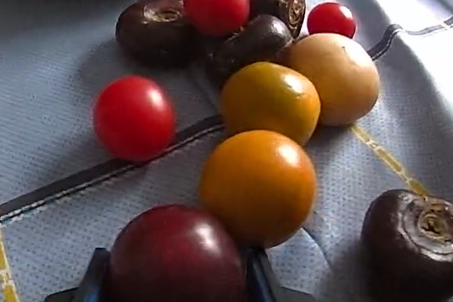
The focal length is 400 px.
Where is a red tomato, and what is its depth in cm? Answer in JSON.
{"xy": [133, 117], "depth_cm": 13.9}
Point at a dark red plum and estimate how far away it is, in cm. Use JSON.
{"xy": [178, 270], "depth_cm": 9.6}
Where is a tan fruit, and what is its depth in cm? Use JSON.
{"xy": [338, 70], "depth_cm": 15.2}
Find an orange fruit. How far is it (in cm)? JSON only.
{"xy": [258, 186], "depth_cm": 10.8}
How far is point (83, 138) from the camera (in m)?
0.16
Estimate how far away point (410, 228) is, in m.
0.11
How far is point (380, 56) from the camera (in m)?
0.20
